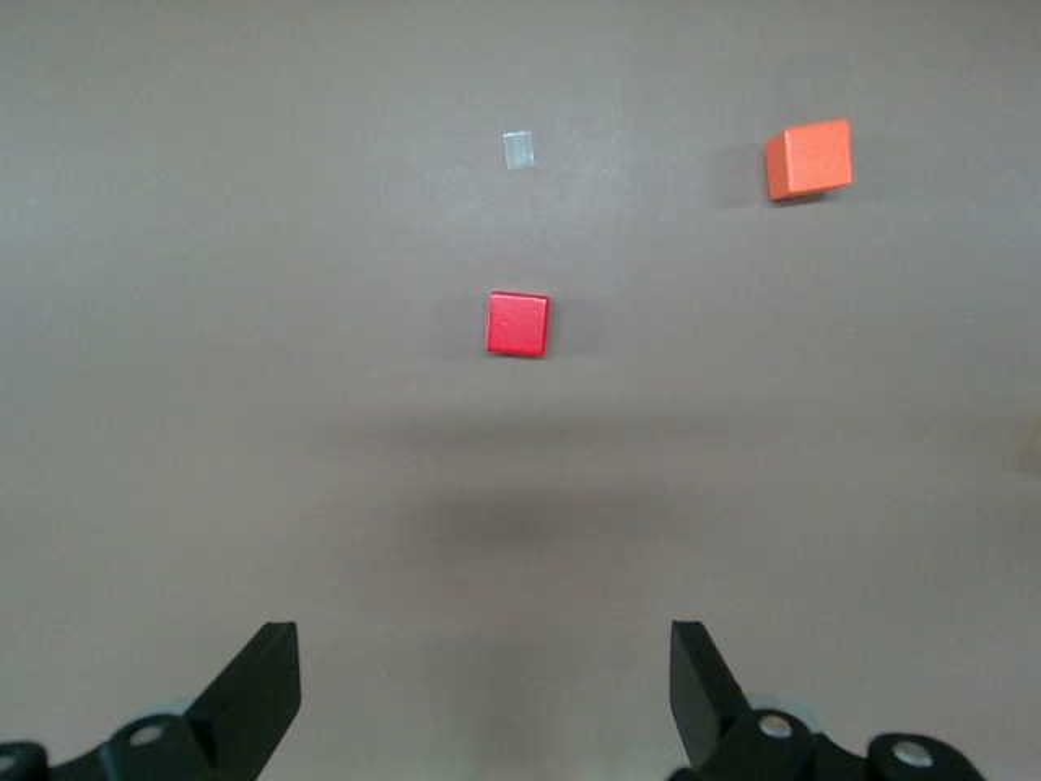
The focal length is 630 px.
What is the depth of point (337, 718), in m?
0.65
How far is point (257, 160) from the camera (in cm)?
55.0
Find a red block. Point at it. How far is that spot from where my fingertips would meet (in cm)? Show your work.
Where the fingertips would meet: pixel (486, 636), depth ≈ 16.4 cm
Red block: pixel (516, 324), depth ≈ 54.0 cm
Forward = object depth - fingertip depth = 54.0 - 16.4 = 37.6 cm
Right of the fingertips ≈ 0.2 cm
Down from the fingertips ≈ -12.5 cm
Straight-line distance = √(forward² + right² + down²) = √(37.6² + 0.2² + (-12.5)²) = 39.6 cm
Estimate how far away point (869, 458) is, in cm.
57.5
